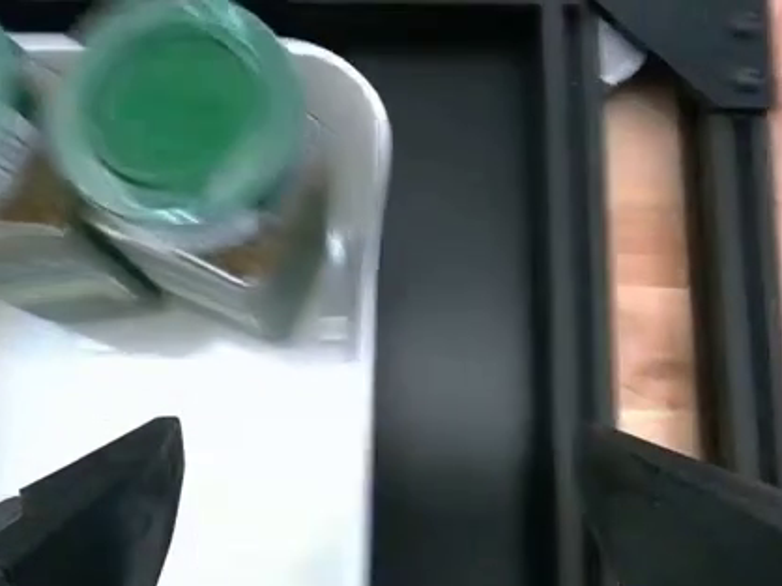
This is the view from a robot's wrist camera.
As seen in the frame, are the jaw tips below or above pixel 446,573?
In the frame, the jaw tips are above pixel 446,573.
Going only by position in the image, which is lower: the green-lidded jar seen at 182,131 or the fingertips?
The fingertips are lower in the image.
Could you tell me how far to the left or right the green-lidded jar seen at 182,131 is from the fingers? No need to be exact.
Roughly 4 cm left.
